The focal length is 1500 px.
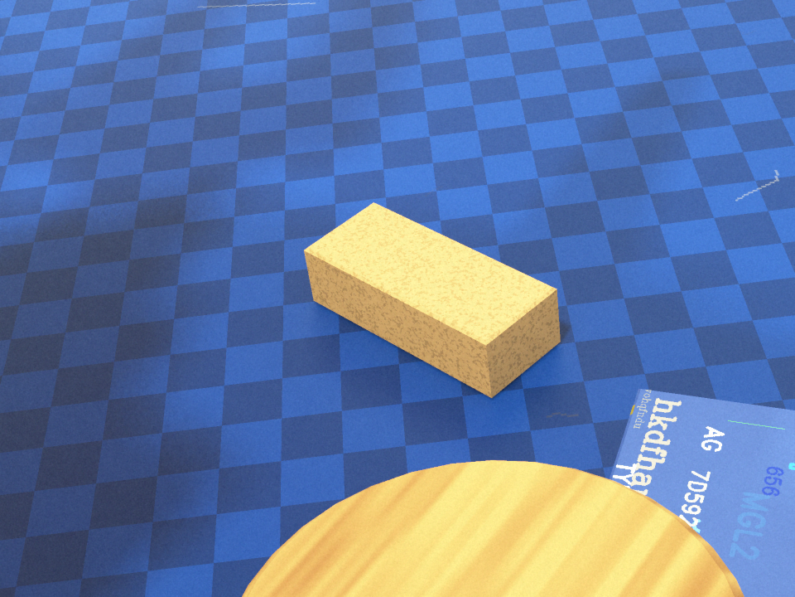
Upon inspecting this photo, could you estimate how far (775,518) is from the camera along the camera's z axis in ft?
1.095

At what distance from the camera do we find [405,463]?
1.303 ft

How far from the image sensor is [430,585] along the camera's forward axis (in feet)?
0.752

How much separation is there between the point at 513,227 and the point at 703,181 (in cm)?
6.4

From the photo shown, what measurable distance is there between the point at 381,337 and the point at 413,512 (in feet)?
0.648

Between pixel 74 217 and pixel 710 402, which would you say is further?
pixel 74 217

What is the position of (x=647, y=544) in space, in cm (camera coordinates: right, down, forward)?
(3.8, 3.8, 23.1)

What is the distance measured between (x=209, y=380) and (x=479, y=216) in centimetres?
10.6

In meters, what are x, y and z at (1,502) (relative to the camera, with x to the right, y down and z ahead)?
(-0.107, 0.055, 0.404)

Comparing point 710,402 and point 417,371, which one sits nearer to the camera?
point 710,402

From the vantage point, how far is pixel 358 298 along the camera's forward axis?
43.5 cm

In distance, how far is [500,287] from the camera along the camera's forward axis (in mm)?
418

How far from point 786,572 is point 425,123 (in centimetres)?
25.0

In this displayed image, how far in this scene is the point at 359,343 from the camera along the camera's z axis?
438 millimetres

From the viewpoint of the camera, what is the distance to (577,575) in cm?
22.7

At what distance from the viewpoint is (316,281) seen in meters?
0.448

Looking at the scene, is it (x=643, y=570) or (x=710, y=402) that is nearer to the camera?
(x=643, y=570)

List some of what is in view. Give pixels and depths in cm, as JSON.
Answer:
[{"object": "box", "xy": [435, 298], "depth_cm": 41.7}]
